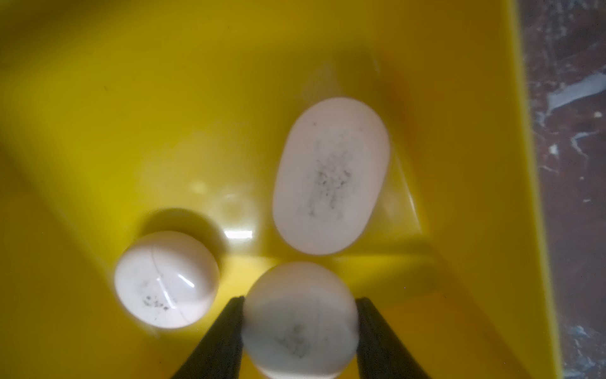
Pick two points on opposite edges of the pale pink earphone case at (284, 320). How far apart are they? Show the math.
Actual size ≈ 4.5 cm
Opposite edges: (243, 320), (358, 320)
Size in pixels = 358 − 243 = 115 px
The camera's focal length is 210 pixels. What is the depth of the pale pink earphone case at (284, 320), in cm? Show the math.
Depth = focal length × actual size / size in pixels = 210 × 4.5 / 115 = 8.2 cm
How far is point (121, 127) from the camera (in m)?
0.102
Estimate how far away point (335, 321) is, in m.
0.082
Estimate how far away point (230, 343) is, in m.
0.077
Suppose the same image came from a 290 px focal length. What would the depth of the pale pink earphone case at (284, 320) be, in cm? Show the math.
Depth = focal length × actual size / size in pixels = 290 × 4.5 / 115 = 11.3 cm
